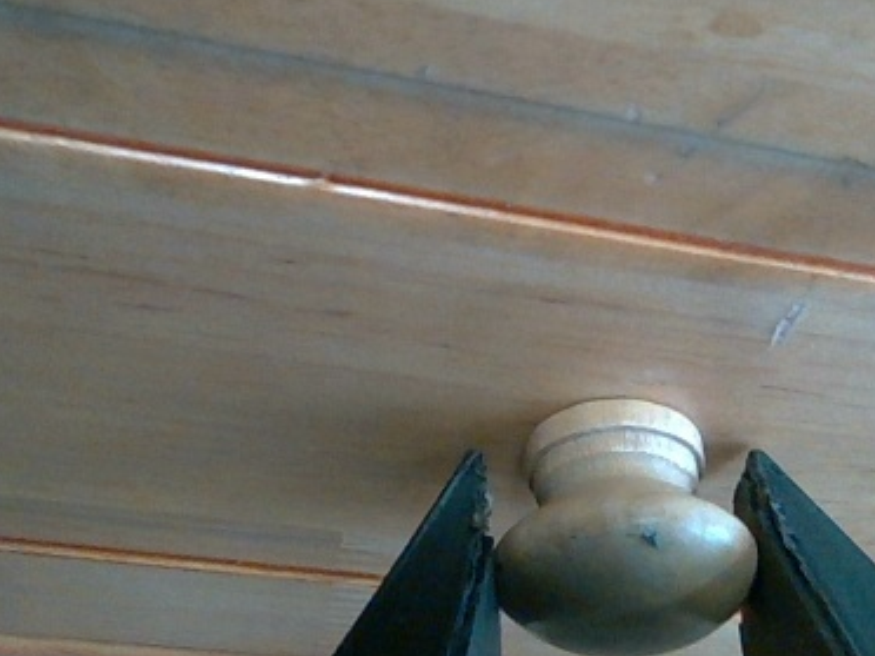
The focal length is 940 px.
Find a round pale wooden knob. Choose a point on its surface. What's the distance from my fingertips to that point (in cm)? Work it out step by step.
Where the fingertips would meet: pixel (587, 475), depth: about 10.0 cm
Round pale wooden knob: pixel (624, 565), depth: about 8.1 cm
Forward = object depth - fingertip depth = 8.1 - 10.0 = -1.9 cm
Right of the fingertips: about 0.2 cm
Down from the fingertips: about 0.3 cm
Total distance = sqrt(forward^2 + right^2 + down^2) = sqrt((-1.9)^2 + 0.2^2 + 0.3^2) = 1.9 cm
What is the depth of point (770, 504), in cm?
8.7
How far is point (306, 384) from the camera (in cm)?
9.0
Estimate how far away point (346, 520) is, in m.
0.110
